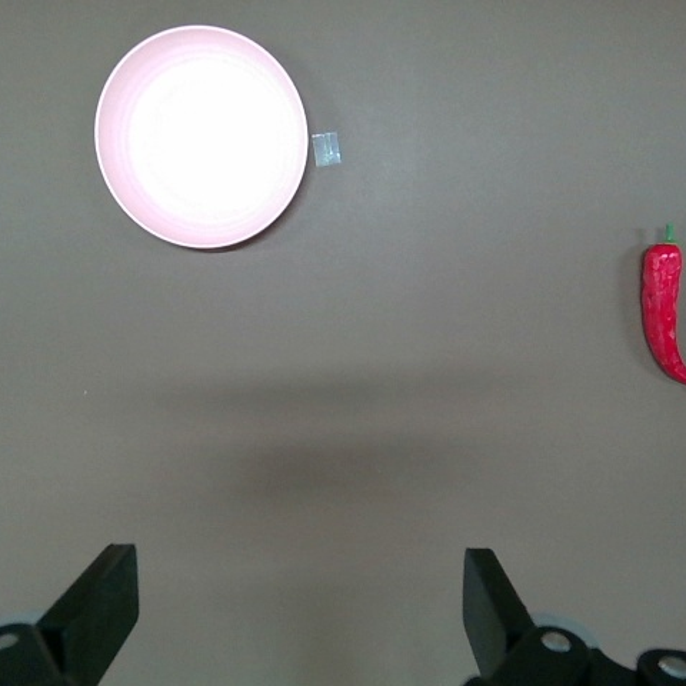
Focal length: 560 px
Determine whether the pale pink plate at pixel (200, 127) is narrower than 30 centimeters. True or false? True
